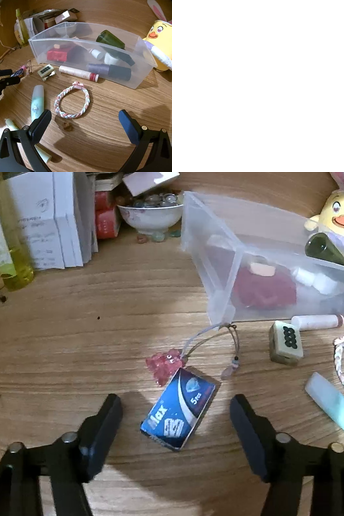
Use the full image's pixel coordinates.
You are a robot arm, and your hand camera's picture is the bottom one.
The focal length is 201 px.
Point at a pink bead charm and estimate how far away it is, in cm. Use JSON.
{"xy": [162, 366], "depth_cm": 13.8}
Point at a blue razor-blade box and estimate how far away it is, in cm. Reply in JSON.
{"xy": [180, 413], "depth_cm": 11.5}
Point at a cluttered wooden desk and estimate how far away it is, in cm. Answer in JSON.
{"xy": [46, 348], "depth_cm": 14.5}
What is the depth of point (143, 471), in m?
0.10
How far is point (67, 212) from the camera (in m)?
0.15
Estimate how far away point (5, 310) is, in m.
0.17
